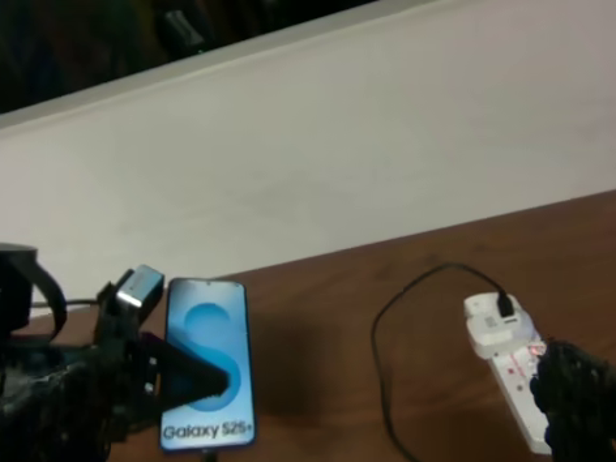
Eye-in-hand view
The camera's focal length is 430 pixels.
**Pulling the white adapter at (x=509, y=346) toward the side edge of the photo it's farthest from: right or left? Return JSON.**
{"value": "left"}

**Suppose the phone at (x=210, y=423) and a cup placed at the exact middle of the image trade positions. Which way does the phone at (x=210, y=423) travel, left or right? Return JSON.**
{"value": "right"}

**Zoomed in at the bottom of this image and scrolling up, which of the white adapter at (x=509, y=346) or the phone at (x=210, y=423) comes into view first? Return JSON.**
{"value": "the phone"}

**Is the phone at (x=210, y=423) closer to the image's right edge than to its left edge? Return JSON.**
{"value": "no"}

